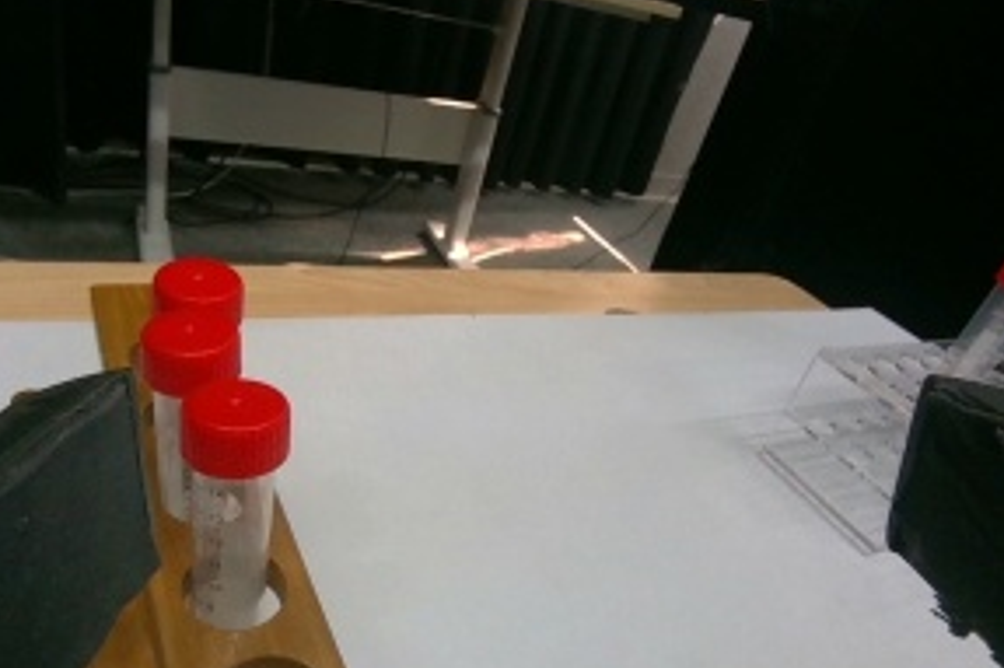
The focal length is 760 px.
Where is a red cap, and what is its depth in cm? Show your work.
Location: (232, 414)
Edges: (183, 428), (288, 428)
Size in the image = 288 − 183 = 105 px
Real size ≈ 1.9 cm
Depth = focal length × real size ÷ size in the image = 760 × 1.9 ÷ 105 = 13.8 cm
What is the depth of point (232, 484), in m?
0.145
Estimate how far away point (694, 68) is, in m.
2.579
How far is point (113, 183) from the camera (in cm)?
192.6
